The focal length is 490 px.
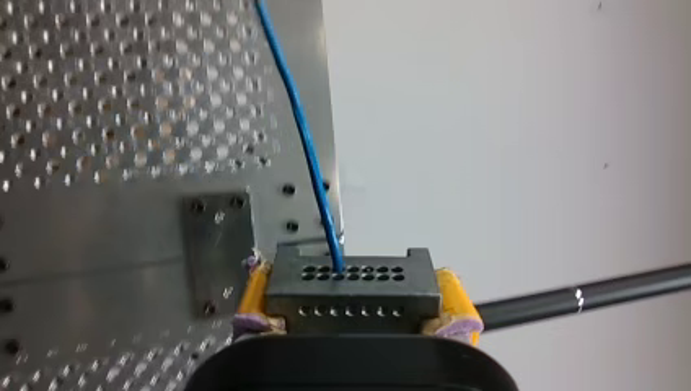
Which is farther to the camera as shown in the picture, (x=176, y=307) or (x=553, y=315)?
(x=553, y=315)

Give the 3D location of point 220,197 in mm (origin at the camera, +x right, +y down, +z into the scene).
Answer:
(-100, -9, 386)

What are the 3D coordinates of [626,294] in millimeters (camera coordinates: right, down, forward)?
(305, 93, 539)

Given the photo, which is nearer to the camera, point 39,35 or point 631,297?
point 39,35

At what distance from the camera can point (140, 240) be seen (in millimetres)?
377

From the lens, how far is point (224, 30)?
38.2 cm

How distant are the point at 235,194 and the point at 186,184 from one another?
0.038 m

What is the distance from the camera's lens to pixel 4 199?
1.150ft

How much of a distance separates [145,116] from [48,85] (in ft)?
0.222

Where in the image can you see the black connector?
(351, 287)

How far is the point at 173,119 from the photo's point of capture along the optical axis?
0.376m

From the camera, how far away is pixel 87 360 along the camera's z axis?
37.3 centimetres

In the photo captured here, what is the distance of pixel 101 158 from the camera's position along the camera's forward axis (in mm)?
365

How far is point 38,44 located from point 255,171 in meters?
0.175

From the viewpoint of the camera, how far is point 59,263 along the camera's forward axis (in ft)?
1.192

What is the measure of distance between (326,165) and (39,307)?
9.47 inches

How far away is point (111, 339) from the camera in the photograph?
14.84 inches
